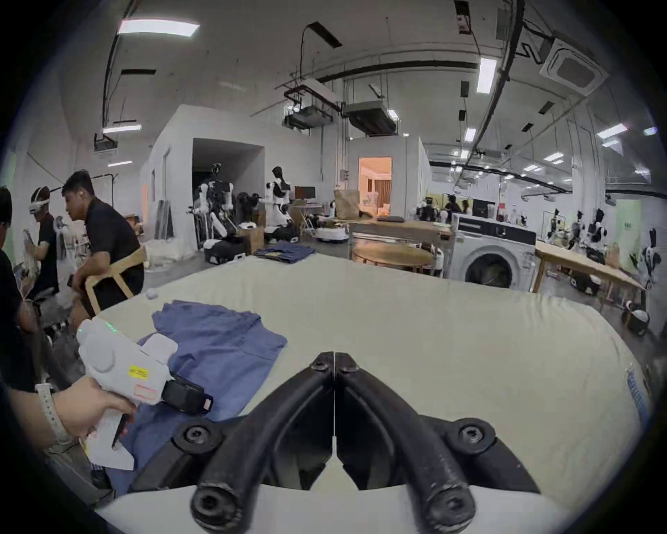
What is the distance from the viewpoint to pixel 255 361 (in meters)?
0.343

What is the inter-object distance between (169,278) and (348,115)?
17.841 feet

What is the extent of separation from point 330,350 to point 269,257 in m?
0.685

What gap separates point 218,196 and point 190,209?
2.154 feet

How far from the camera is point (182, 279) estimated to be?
68.0cm

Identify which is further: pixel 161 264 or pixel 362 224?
pixel 161 264

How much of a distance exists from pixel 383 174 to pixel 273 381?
6.928 m

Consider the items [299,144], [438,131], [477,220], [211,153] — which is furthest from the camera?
[438,131]

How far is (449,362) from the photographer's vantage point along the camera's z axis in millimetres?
339

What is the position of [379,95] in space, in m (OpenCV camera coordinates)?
(1.748, -6.444, 5.457)

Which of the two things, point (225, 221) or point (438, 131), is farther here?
point (438, 131)

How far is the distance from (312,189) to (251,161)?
1.939m

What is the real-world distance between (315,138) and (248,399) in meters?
6.896

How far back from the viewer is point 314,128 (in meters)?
5.436

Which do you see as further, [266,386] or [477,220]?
[477,220]

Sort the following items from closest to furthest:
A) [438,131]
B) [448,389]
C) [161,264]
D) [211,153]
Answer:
[448,389] < [161,264] < [211,153] < [438,131]

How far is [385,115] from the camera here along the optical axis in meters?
4.119

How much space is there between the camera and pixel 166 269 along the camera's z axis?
2394mm

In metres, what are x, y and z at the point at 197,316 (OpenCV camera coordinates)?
(-0.367, 0.132, 0.440)

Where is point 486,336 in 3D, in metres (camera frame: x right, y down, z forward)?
(0.408, 0.183, 0.401)

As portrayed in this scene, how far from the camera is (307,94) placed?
4134 millimetres

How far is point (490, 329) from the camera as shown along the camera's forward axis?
425 mm

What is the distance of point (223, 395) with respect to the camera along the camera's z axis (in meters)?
0.254
